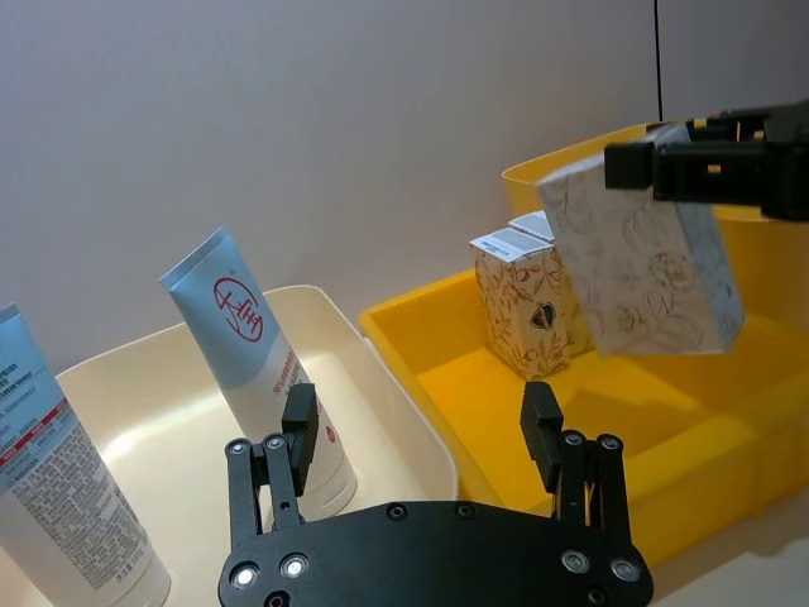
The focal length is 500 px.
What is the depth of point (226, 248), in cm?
27.7
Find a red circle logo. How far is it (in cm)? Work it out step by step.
Location: (237, 302)
Endpoints: (222, 278), (258, 338)
Apparent span = sqrt((258 - 222)^2 + (338 - 278)^2) = 70 px
True span: about 3.7 cm
Depth = focal length * true span / apparent span = 500 * 3.7 / 70 = 26.4 cm
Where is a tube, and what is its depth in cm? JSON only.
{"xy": [71, 531], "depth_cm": 23.5}
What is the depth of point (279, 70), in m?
0.415
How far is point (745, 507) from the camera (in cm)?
23.1
